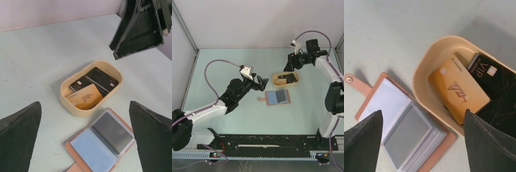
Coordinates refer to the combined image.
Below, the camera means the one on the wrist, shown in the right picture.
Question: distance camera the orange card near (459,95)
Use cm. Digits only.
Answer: 28.6

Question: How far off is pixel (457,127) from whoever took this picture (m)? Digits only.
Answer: 0.274

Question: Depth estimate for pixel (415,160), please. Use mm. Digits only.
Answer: 308

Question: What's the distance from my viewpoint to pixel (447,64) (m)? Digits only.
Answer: 0.300

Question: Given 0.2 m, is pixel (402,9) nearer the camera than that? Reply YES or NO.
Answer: NO

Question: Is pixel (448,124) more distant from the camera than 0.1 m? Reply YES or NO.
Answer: YES

